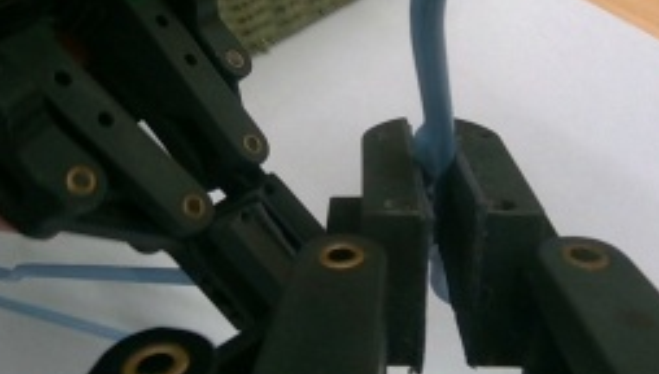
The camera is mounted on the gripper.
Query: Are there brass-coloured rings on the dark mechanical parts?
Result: Yes, there are.
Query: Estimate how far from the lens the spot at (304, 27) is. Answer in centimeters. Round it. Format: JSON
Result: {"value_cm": 38}
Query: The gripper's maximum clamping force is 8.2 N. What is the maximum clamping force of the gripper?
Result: 8.2 N
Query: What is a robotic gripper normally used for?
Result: It is used to grasp, hold and move objects.
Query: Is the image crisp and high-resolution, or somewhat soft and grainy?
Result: Somewhat soft and grainy
